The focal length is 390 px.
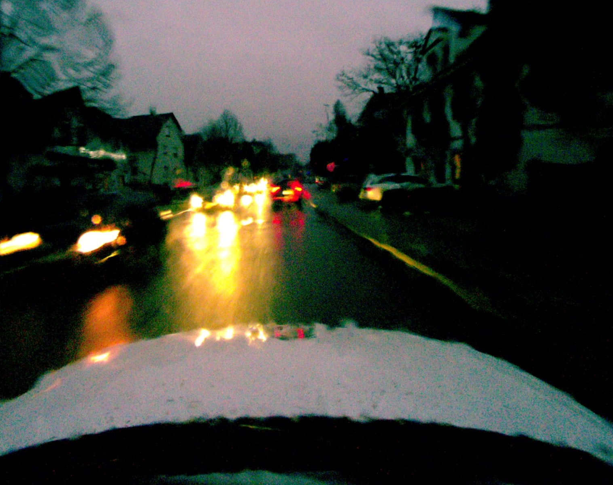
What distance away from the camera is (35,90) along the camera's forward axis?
34.5 ft

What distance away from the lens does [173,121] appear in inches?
1992

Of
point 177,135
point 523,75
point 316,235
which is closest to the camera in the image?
point 316,235

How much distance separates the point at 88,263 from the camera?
6.71 metres

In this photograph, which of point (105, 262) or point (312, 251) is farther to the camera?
point (312, 251)

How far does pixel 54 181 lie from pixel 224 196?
12.8m

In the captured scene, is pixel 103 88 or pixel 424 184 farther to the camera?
pixel 424 184

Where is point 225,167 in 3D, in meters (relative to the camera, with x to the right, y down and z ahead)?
(-10.03, -9.01, 46.94)

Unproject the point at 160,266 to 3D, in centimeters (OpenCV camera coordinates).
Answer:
(-270, 44, 723)

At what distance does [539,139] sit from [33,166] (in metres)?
27.9

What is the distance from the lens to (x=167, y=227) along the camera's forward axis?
9.65 meters

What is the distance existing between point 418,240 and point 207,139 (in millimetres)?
42056

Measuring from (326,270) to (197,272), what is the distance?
2.22m

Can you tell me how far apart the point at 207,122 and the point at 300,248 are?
136ft

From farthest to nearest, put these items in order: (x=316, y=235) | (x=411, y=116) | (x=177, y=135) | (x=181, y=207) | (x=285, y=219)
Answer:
(x=177, y=135) > (x=411, y=116) > (x=181, y=207) > (x=285, y=219) > (x=316, y=235)

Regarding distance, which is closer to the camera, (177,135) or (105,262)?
(105,262)

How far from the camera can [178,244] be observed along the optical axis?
966 centimetres

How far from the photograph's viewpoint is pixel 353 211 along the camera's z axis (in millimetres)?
18055

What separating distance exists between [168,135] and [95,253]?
156ft

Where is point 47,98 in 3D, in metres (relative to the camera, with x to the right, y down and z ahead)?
(-8.12, -4.38, 11.23)

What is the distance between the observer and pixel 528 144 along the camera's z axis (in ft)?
53.7

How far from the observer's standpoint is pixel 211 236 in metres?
10.8

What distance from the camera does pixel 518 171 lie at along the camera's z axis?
16.5 m
